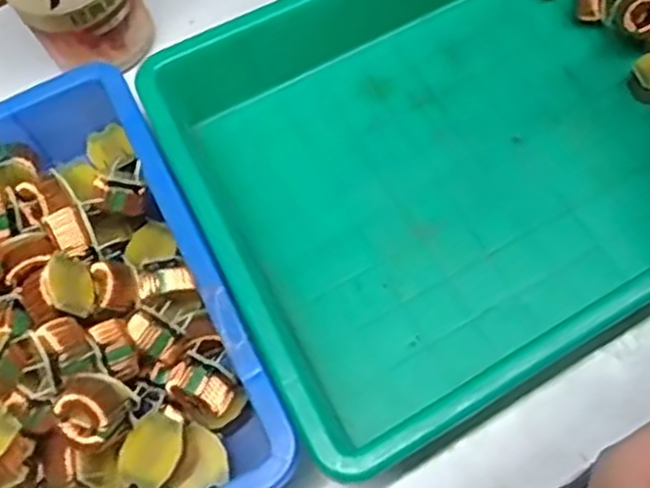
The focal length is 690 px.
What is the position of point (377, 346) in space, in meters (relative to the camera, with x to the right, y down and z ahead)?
(0.028, 0.053, 0.370)

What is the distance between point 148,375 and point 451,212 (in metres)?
0.182

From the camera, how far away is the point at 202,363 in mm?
330

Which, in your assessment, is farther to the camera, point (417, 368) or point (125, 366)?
point (417, 368)

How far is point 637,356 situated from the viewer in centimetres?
35.4

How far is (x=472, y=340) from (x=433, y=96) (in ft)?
0.502

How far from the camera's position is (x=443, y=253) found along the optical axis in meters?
0.385

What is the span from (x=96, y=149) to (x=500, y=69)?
0.825 feet

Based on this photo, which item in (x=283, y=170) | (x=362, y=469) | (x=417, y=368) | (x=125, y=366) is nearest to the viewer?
(x=362, y=469)

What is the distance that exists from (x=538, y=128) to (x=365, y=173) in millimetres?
111

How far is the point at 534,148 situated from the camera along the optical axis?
1.326 ft

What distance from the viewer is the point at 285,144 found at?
1.376 ft

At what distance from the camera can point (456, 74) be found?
0.427 metres

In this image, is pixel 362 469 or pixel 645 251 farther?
pixel 645 251

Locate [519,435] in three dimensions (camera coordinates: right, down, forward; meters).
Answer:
(0.097, 0.095, 0.349)

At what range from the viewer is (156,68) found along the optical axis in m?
0.372

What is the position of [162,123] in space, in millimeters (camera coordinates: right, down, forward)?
(-84, -63, 362)

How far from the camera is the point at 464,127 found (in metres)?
0.414

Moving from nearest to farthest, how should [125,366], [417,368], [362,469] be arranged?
[362,469] → [125,366] → [417,368]

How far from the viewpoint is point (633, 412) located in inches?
13.68

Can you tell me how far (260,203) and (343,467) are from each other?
6.40 inches

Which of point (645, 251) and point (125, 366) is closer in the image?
point (125, 366)

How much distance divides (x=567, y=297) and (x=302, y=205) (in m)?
0.156
